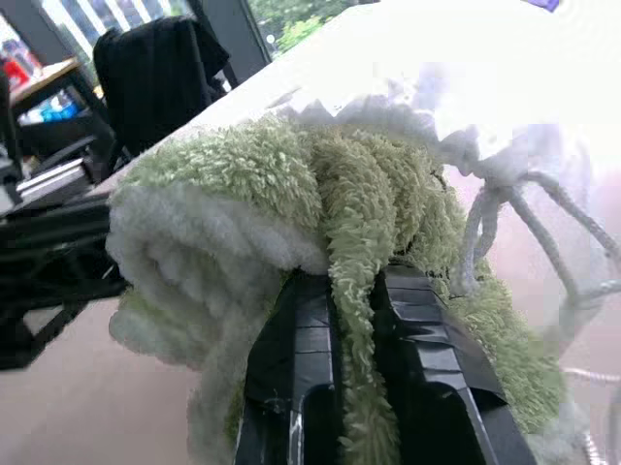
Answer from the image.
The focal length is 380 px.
Could you estimate how far the towel located at (291, 203) is from the camera? roughly 74 mm
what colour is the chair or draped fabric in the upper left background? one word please black
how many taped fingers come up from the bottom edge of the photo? two fingers
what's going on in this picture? a gripper with taped fingers is up against a bunched, fuzzy green and white cloth on a pale table, with some white cord to the right and a chair in the background.
I want to know how far the spot at pixel (285, 141) is from the towel located at (291, 203). roughly 14 mm
